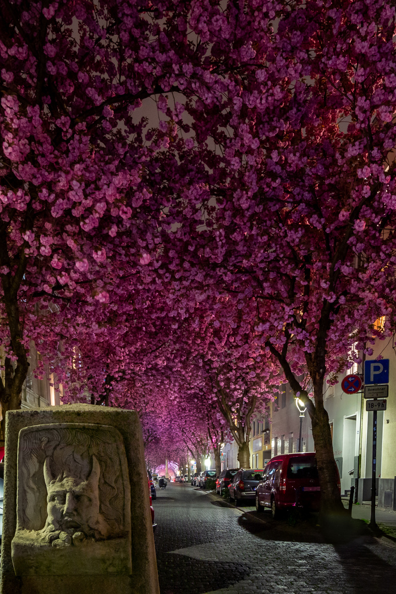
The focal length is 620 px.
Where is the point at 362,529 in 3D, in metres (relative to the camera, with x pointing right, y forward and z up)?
(3.41, 12.81, -4.84)

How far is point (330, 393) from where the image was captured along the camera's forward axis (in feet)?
99.5

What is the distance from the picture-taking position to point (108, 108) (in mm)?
10180

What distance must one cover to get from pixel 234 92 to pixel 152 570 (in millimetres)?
8880

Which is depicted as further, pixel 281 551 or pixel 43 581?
pixel 281 551

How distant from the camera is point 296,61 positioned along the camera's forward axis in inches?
453

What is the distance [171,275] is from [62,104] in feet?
22.4

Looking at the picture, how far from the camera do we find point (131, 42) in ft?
33.8

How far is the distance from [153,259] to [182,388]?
982 inches

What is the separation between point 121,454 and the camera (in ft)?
11.9

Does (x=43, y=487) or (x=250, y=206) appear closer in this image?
(x=43, y=487)

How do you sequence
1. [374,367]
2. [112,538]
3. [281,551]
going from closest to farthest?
1. [112,538]
2. [281,551]
3. [374,367]

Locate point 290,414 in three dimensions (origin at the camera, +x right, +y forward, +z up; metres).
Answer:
(6.04, 40.22, -7.69)

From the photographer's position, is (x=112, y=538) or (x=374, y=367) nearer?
(x=112, y=538)

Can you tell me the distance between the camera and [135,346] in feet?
95.3

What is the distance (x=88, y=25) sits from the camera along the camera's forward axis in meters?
9.81

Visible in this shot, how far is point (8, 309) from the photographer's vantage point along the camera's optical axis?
1322cm

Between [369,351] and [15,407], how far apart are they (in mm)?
8833

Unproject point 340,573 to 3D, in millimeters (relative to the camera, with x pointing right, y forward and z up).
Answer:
(1947, 8445, -3792)

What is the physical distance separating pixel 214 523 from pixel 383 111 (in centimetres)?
1121

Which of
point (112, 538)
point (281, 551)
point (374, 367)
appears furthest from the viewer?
point (374, 367)

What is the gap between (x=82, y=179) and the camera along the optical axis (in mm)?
10398

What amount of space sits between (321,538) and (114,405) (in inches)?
1067
